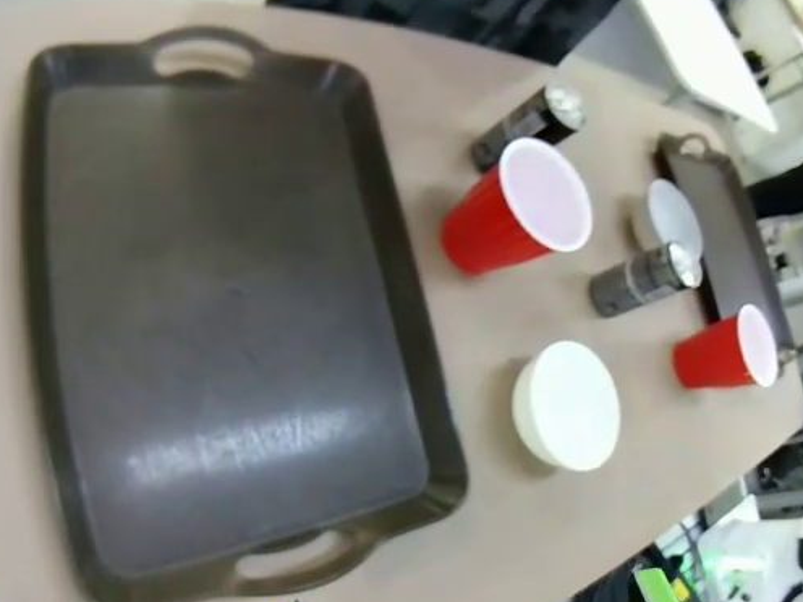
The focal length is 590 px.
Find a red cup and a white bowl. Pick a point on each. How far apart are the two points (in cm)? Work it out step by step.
Red cup: at (526, 211), depth ≈ 45.6 cm
White bowl: at (565, 395), depth ≈ 52.6 cm
Gap across the image ≈ 15.7 cm
Depth gap = 52.6 − 45.6 = 7.0 cm
Distance = √(gap across the image² + depth gap²) = √(15.7² + 7.0²) = 17.2 cm
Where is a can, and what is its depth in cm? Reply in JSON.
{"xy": [551, 114], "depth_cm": 51.0}
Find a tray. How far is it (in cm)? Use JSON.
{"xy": [242, 384], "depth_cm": 38.4}
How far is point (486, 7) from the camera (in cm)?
59.1
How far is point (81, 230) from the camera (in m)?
0.330
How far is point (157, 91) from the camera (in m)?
0.377
